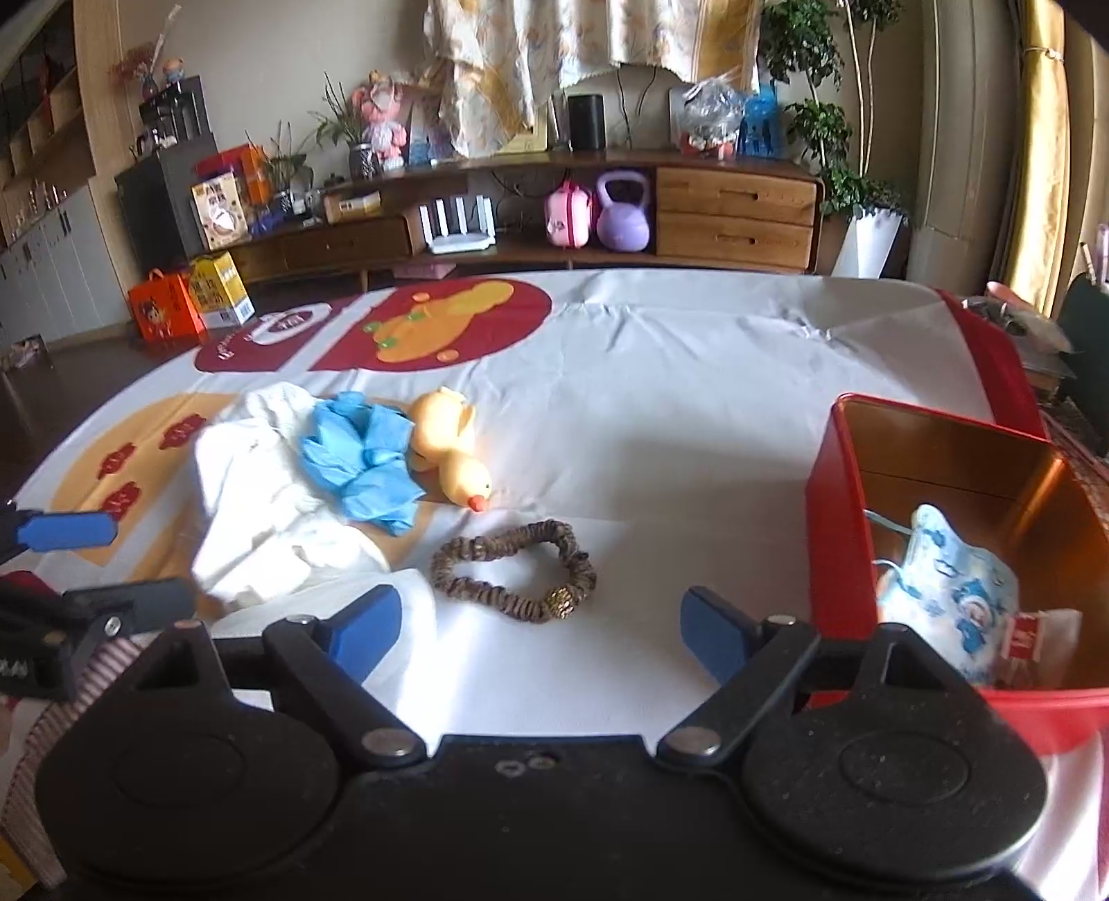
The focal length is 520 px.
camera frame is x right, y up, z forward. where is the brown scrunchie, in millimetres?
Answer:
(9, -58, 229)
